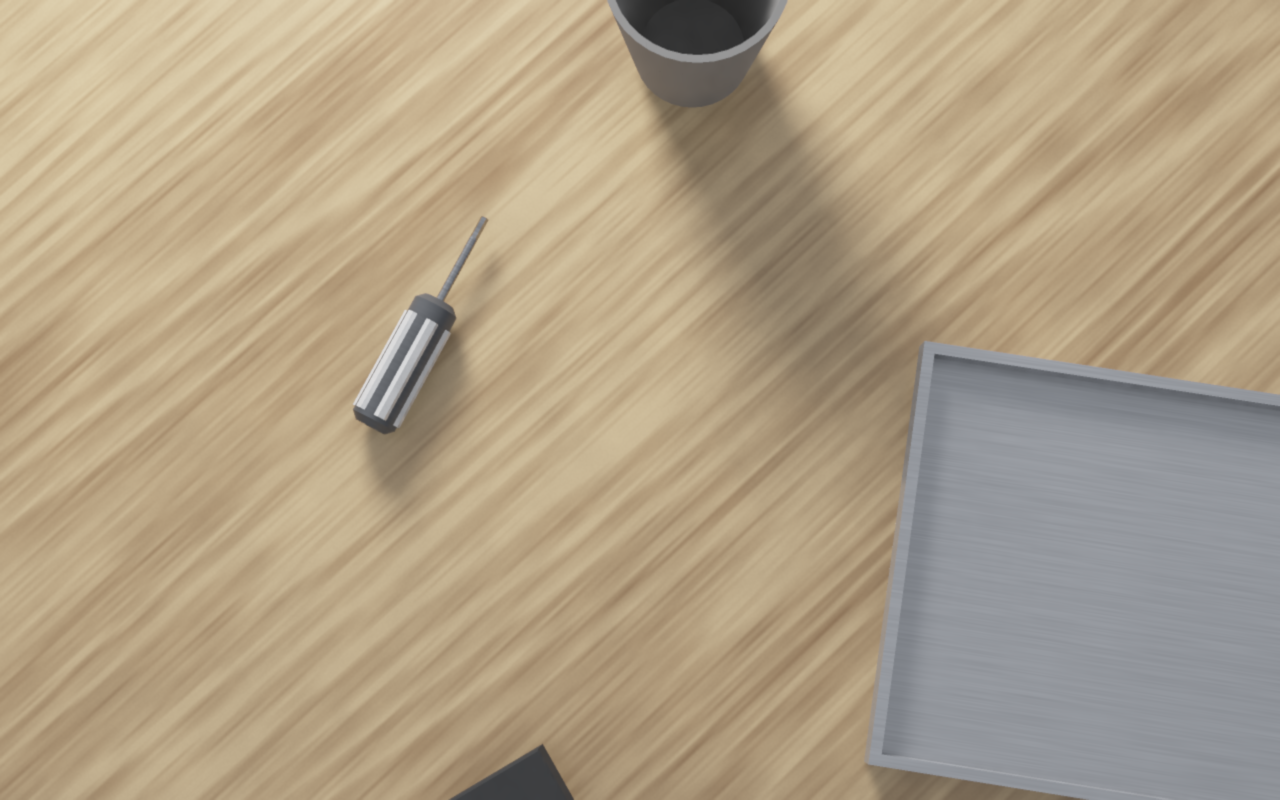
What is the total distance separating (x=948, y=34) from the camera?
0.686 m

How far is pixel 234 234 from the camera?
0.676 metres

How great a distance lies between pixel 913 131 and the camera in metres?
0.680

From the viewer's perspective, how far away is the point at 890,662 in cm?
63.5

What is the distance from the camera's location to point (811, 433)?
2.171 ft

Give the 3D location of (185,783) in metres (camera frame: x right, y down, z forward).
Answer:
(-0.187, 0.158, 0.644)

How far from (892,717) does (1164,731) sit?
0.111 m

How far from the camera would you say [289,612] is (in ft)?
2.143

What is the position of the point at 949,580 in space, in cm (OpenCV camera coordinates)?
(12.8, 7.5, 64.9)

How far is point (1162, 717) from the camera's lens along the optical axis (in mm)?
641

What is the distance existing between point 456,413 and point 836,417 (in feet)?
0.529

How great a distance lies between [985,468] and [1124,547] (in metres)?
0.066

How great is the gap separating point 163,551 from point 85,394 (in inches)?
2.99

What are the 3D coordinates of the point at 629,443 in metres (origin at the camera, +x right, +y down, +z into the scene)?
(-0.004, 0.018, 0.662)

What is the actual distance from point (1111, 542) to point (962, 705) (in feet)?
0.303

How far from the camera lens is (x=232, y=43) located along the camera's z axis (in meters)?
0.689

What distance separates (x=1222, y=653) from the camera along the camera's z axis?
644 millimetres

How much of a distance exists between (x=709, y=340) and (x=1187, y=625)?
0.230m
